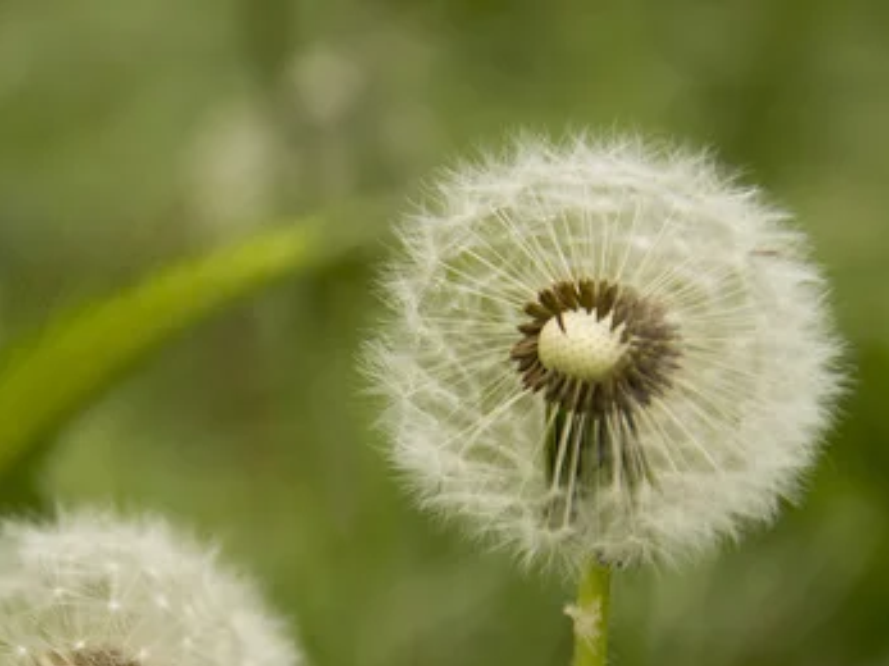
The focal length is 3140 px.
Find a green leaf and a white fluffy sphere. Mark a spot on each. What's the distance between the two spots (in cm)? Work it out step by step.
Green leaf: at (96, 365), depth ≈ 36.8 cm
White fluffy sphere: at (603, 354), depth ≈ 28.6 cm
Gap in the image plane ≈ 5.2 cm
Depth gap = 36.8 - 28.6 = 8.2 cm
Total distance = √(gap in the image plane² + depth gap²) = √(5.2² + 8.2²) = 9.7 cm
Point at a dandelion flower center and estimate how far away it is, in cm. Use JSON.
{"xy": [595, 347], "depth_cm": 28.6}
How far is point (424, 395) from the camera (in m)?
0.305
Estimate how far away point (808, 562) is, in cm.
49.3
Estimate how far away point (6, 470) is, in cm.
37.9
